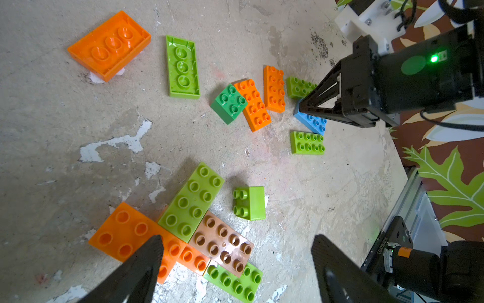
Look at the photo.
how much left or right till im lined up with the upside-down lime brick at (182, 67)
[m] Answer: Best guess: 0.065 meters to the left.
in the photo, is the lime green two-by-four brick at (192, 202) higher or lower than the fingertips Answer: The lime green two-by-four brick at (192, 202) is higher in the photo.
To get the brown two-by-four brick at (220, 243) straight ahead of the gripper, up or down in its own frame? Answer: To aim directly at the brown two-by-four brick at (220, 243), the end effector must shift, in its own frame, down.
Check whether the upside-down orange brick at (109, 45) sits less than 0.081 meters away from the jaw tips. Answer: No
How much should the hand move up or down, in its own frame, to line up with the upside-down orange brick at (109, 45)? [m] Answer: The TCP, moving up or down in the gripper frame to center on the upside-down orange brick at (109, 45), needs to go 0.097 meters up.
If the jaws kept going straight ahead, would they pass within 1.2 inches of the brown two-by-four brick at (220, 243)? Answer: No
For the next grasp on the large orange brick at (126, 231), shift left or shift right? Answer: Looks like left.
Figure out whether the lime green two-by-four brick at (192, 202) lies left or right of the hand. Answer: Left.
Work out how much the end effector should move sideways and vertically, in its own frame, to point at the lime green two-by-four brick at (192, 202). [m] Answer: Go 0.044 meters to the left and 0.026 meters down.
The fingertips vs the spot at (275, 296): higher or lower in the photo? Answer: In the photo, the fingertips appear higher than the spot at (275, 296).
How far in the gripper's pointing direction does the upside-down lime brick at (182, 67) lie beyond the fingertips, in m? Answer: Looks like 0.148 meters.
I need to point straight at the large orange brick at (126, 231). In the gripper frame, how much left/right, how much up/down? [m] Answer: To center the large orange brick at (126, 231) on the tool axis, the gripper moves 0.088 meters to the left and 0.024 meters down.
